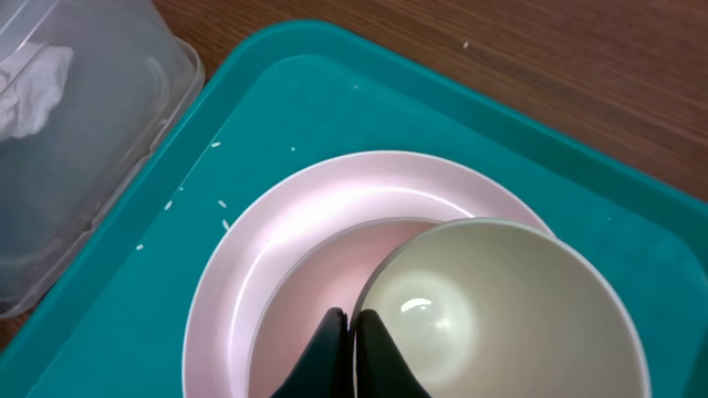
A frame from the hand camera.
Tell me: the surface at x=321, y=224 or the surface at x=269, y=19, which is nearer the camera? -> the surface at x=321, y=224
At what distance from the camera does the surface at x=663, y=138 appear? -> around 20.0 centimeters
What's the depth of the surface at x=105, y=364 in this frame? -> around 18.5 centimeters
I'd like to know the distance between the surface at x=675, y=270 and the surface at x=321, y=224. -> around 18.0 centimeters
